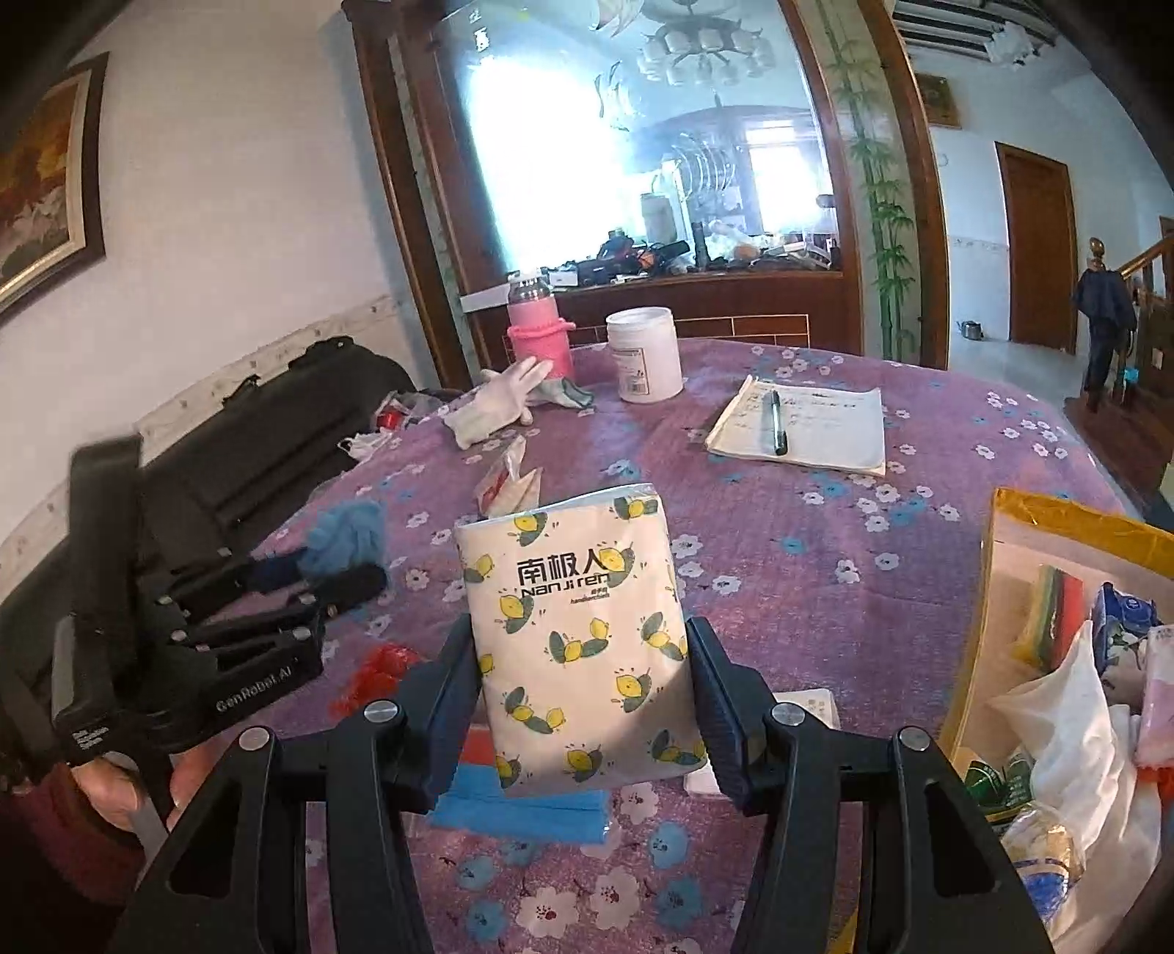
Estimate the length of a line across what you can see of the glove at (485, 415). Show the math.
Physical size ~ 12.6 cm
Opposite edges: (454, 434), (541, 382)
Apparent size = sqrt((541 - 454)**2 + (434 - 382)**2) = 101 px
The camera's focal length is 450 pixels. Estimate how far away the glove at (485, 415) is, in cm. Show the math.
Distance from the camera = focal length * physical size / apparent size = 450 * 12.6 / 101 = 56.1 cm
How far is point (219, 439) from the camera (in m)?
0.989
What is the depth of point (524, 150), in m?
1.275
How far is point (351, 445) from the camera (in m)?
1.208
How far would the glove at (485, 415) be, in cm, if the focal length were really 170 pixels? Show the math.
Distance from the camera = focal length * physical size / apparent size = 170 * 12.6 / 101 = 21.2 cm
